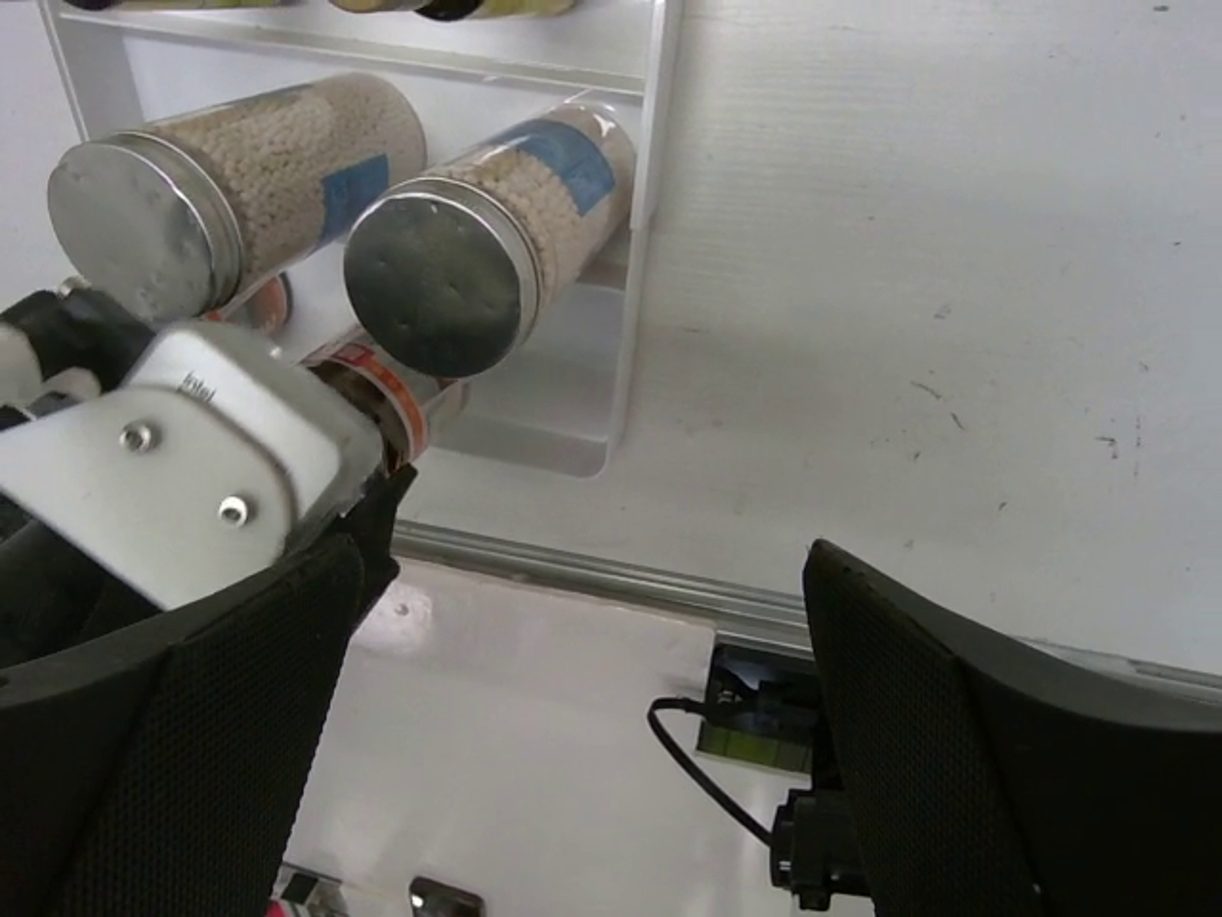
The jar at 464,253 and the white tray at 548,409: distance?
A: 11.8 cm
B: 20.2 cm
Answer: B: 20.2 cm
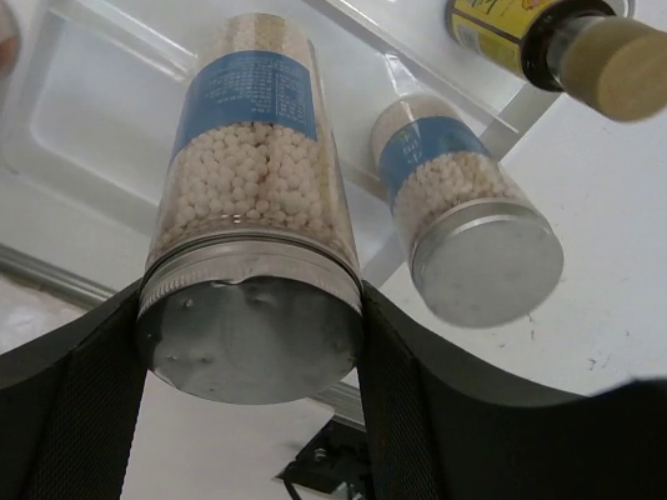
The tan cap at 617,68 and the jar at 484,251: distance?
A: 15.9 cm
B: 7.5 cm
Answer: B: 7.5 cm
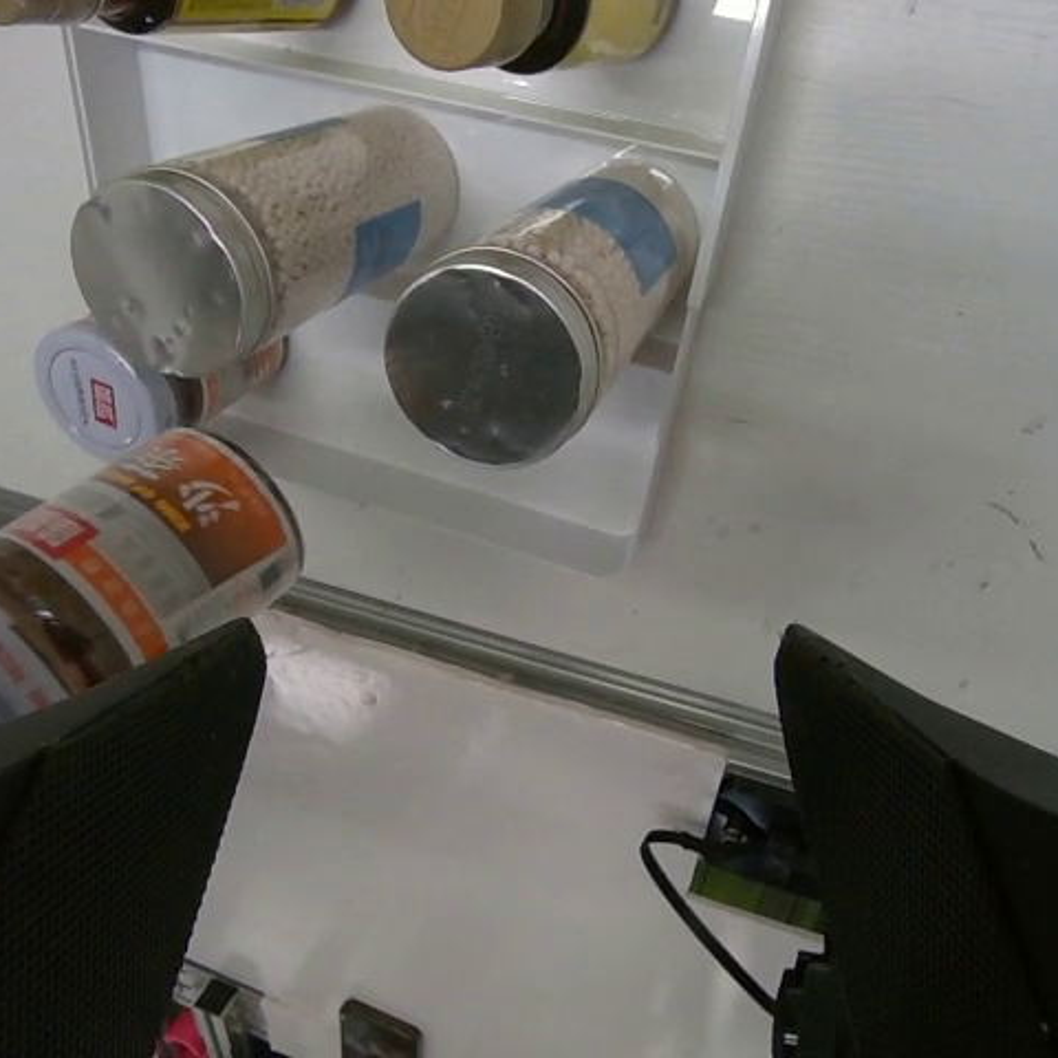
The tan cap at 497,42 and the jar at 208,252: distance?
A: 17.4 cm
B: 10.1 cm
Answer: B: 10.1 cm
